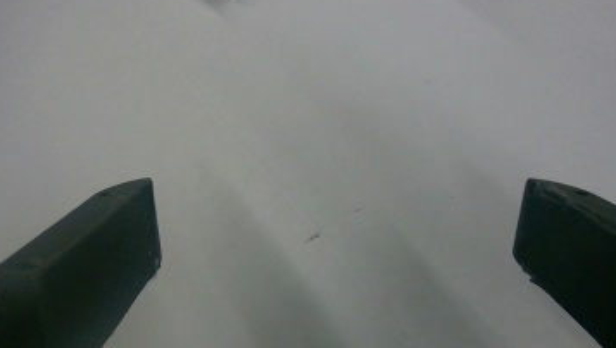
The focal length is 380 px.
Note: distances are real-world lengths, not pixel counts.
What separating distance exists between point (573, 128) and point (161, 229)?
160mm

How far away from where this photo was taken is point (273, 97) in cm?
15.8

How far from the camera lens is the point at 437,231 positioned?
130mm

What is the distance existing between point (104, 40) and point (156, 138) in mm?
67

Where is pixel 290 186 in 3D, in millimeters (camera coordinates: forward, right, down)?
(141, -6, 5)

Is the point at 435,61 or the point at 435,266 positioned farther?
the point at 435,61

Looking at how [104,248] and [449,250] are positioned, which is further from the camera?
[449,250]

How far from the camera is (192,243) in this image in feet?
0.440

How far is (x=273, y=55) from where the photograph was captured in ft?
0.550

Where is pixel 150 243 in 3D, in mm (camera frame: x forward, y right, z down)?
(85, -36, 16)

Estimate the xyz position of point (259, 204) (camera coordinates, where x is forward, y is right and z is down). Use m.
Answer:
(0.139, -0.018, 0.011)

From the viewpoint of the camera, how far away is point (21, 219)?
142 mm

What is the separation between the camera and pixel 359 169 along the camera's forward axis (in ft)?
0.465

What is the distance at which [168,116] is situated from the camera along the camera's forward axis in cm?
15.8

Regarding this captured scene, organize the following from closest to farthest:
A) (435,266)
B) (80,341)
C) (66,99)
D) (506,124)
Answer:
(80,341) → (435,266) → (506,124) → (66,99)

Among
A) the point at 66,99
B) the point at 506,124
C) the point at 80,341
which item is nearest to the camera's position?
the point at 80,341

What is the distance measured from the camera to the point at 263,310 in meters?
0.123

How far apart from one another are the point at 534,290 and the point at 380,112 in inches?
3.21

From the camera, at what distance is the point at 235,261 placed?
13.1 cm

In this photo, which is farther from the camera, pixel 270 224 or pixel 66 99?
pixel 66 99

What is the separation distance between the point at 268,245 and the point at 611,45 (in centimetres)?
16.4

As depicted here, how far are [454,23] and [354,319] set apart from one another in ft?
0.441

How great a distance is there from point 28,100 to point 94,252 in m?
0.143
